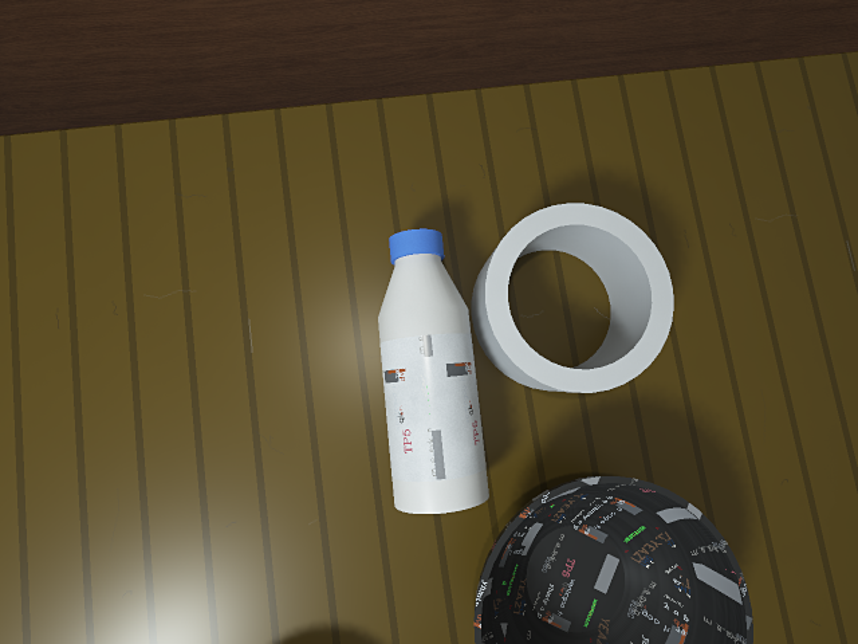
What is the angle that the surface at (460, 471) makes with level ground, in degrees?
22
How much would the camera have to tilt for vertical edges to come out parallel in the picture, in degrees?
82
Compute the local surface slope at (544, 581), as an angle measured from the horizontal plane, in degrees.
0
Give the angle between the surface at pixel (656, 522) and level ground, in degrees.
54
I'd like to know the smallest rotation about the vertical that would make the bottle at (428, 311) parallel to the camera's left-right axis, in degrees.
84
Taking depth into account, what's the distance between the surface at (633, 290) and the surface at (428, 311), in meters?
0.119
